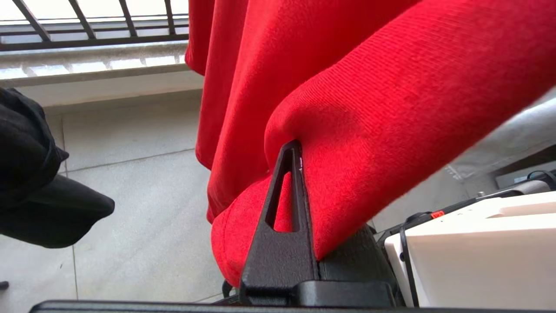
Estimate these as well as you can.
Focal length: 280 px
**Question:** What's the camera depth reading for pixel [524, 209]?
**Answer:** 12.4 in or so.

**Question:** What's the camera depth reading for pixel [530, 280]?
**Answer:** 8.9 in or so.

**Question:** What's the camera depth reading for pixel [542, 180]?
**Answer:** 16.8 in or so.

